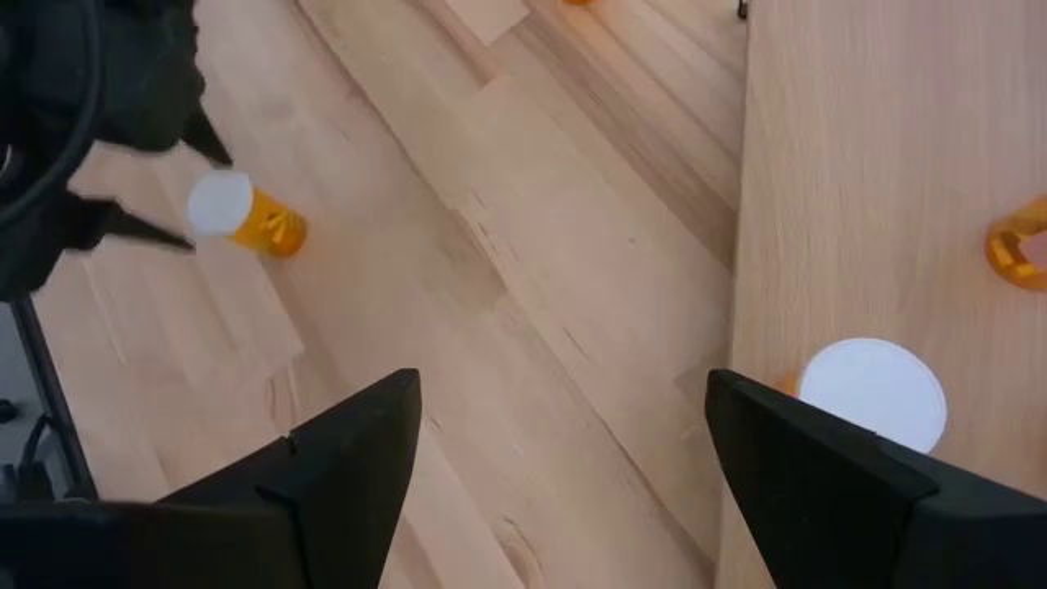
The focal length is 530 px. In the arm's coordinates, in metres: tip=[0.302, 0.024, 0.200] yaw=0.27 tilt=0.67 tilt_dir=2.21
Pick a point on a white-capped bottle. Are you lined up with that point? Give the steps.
White-capped bottle: pixel (871, 393)
Going straight down, the gripper lands at: (638, 421)
Gap right in the image ≈ 0.086 m
Gap up in the image ≈ 0.005 m
Image right, in the arm's axes = (cos(yaw), sin(yaw)) = (cos(0.27), sin(0.27)) = (0.964, 0.267)
Image up, in the arm's axes = (-sin(yaw), cos(yaw)) = (-0.267, 0.964)
Move = gap right × image right + gap up × image up = 0.086 × (0.964, 0.267) + 0.005 × (-0.267, 0.964) = (0.082, 0.028) m
Target = tip + move = (0.302, 0.024) + (0.082, 0.028) = (0.384, 0.052) m
Length of the move = √(0.082² + 0.028²) = 0.087 m
Lined up (within 0.02 m)? 0.087 ≥ 0.02, so no
